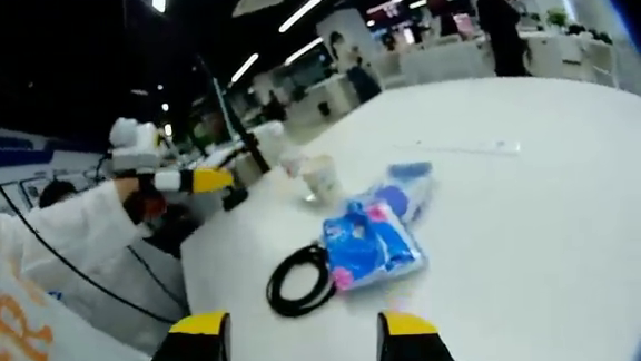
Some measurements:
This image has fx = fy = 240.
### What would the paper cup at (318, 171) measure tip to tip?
Around 9.5 centimetres

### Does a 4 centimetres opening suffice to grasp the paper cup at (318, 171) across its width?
No

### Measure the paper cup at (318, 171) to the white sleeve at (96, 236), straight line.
Around 37.5 centimetres

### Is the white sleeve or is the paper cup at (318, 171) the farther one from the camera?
The paper cup

